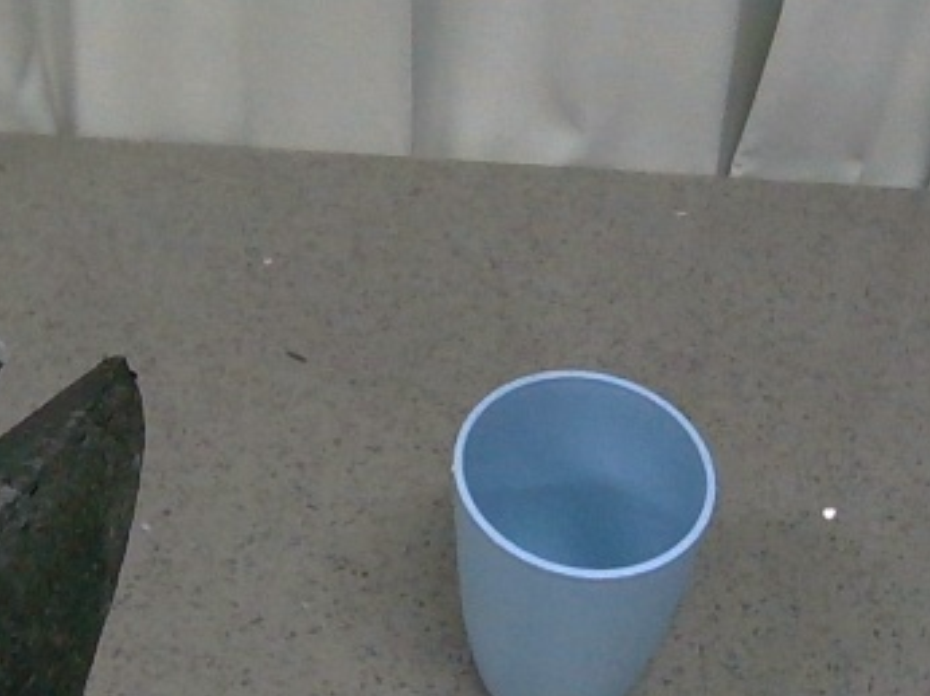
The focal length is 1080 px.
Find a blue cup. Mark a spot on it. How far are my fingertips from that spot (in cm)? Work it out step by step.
Where the fingertips would meet: at (590, 397), depth ~ 10.2 cm
Blue cup: at (581, 474), depth ~ 37.8 cm
Forward = object depth - fingertip depth = 37.8 - 10.2 = 27.6 cm
Right of the fingertips ~ 2.5 cm
Down from the fingertips ~ 7.7 cm
Straight-line distance = sqrt(forward**2 + right**2 + down**2) = sqrt(27.6**2 + 2.5**2 + 7.7**2) = 28.8 cm
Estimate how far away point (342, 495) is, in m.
0.444
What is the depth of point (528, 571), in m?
0.299
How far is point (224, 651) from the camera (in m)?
0.382
